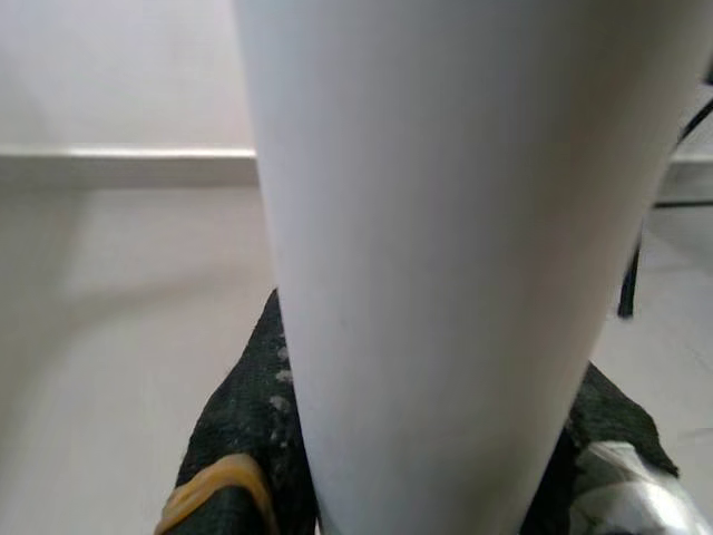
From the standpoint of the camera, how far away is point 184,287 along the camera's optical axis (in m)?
0.75

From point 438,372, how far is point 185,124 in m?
0.92

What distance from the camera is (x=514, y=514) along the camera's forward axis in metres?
0.07

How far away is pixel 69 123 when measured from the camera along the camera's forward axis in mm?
820

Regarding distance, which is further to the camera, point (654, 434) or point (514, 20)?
point (654, 434)

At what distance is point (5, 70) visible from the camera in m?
0.76

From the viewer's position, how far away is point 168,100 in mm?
829

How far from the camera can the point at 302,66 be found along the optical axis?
45 millimetres

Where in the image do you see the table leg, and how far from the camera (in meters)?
(445, 255), 0.048 meters

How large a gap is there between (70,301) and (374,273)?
0.82 metres

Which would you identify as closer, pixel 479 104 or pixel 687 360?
pixel 479 104

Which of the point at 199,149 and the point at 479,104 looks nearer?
the point at 479,104

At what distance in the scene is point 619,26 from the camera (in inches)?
1.62

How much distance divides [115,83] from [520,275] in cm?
92.8

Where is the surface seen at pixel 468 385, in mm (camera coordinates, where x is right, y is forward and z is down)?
(14, 56, 15)

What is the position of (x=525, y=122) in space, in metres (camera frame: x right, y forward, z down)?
(0.016, 0.043, -0.014)

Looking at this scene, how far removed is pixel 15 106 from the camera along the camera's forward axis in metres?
0.79

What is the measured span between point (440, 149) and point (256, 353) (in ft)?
0.14
